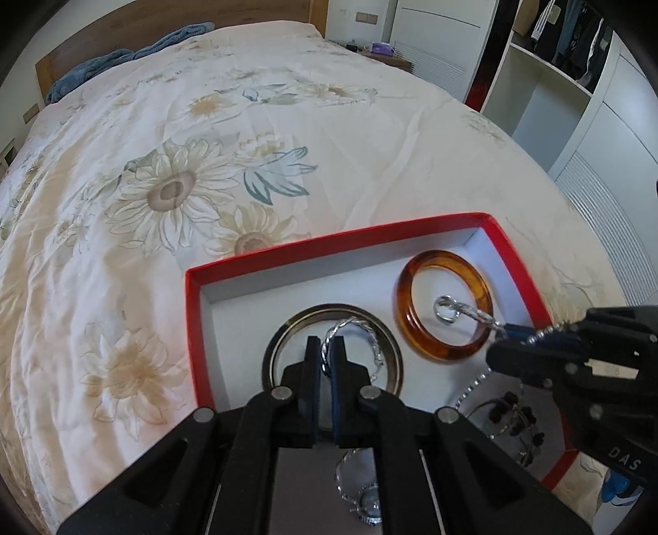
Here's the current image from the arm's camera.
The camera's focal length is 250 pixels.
The spot at x=503, y=211 sits 21 cm from the camera.
Depth comparison of the spot at x=527, y=256 and the spot at x=284, y=65: the farther is the spot at x=284, y=65.
Between the spot at x=527, y=256 and the spot at x=204, y=352, the distance is 27 cm.
Looking through the camera, the spot at x=494, y=128 is about 32 cm away.
